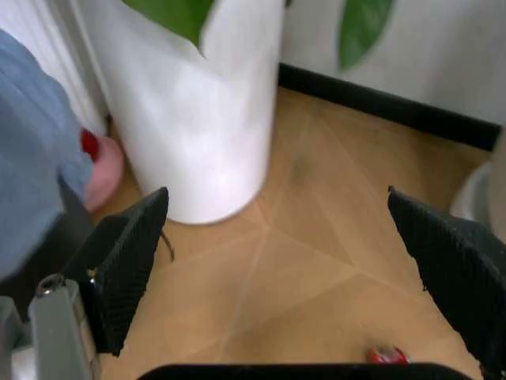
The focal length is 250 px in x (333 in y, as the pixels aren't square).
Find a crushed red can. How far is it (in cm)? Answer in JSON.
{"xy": [382, 354], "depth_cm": 42.6}
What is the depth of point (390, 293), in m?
0.495
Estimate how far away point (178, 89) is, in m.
0.374
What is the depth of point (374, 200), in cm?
61.4
